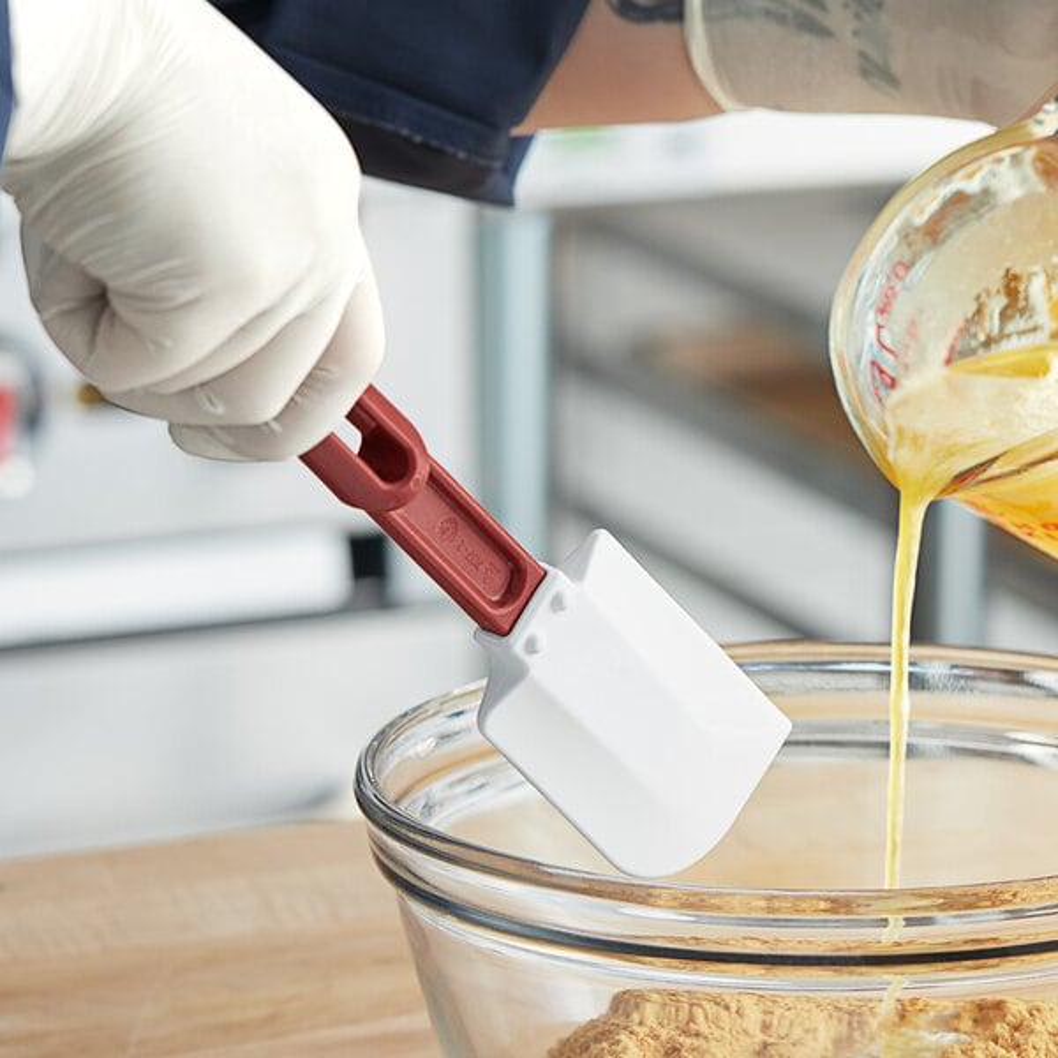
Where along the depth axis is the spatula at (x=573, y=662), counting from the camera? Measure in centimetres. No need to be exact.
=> 91 centimetres
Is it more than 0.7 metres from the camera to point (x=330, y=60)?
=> Yes
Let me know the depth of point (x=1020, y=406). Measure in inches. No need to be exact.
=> 37 inches
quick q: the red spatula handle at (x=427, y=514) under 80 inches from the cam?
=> Yes
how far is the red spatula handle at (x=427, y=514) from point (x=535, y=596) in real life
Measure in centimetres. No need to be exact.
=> 4 centimetres
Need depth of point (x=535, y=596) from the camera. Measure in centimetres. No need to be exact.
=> 91 centimetres
